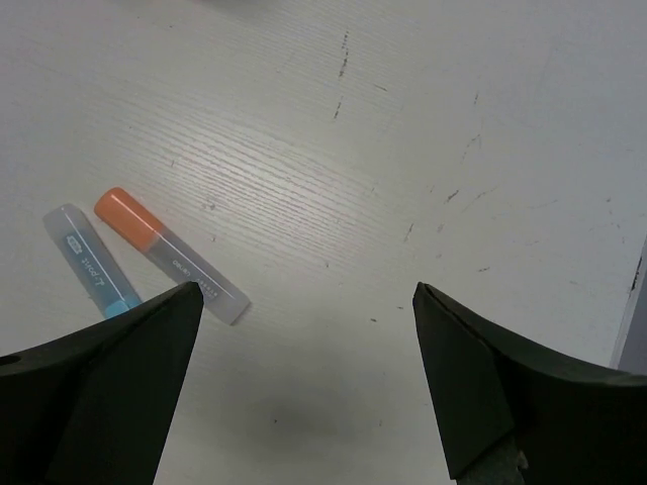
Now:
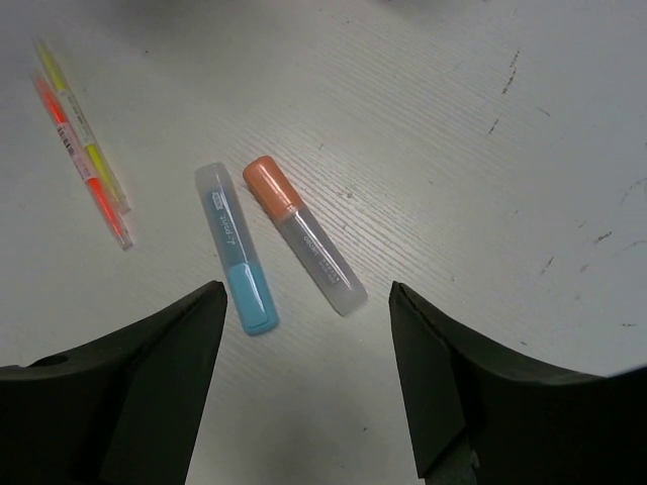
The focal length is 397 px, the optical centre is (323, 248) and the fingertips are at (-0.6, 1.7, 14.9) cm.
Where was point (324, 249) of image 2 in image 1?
[198, 267]
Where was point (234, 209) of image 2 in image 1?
[95, 249]
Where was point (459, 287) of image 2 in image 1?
[334, 271]
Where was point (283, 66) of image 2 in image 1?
[112, 85]
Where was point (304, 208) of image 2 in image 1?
[169, 232]
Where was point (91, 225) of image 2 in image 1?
out of view
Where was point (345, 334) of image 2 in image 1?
[238, 341]
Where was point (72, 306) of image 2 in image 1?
out of view
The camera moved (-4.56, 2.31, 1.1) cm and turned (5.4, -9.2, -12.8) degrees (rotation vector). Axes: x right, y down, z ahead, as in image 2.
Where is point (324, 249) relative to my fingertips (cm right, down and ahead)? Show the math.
Same point in image 1: (198, 267)
Lens distortion: small
Without the rotation = (198, 267) rotated by (-5.4, 9.2, 12.8) degrees = (259, 283)
Shift in x = 259 − 324 = -65 px
Pixels from centre = 259 − 323 = -64 px
Depth = (focal length × move right − pixels from centre × move ahead) / shift = (397 × (-4.56) − (-64) × 1.1) / (-65) = (-1810.32 − (-70.4)) / (-65) = -1739.92 / (-65) = 26.8 cm
Right of the camera = (x − centre x) × depth / focal length = (324 − 323) × 26.8 / 397 = 0.1 cm
Down from the camera = (y − centre y) × depth / focal length = (249 − 248) × 26.8 / 397 = 0.1 cm
Offset = (right, down, depth) − fingertips = (0.1, 0.1, 26.8) − (-0.6, 1.7, 14.9) = (0.7, -1.6, 11.9) cm
Would the fingertips close on that exact spot? no
